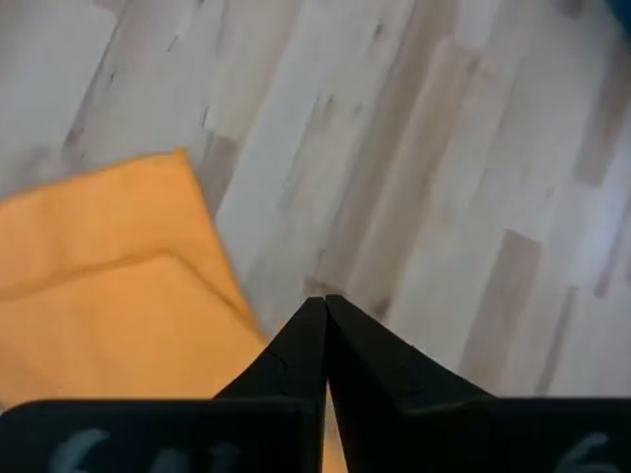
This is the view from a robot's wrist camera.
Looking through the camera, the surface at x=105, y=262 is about 326mm away.
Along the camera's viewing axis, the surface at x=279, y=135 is 369mm out.
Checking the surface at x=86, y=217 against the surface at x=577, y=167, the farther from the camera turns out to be the surface at x=577, y=167.
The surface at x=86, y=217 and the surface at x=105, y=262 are 38mm apart.
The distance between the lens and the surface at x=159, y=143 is 341mm.
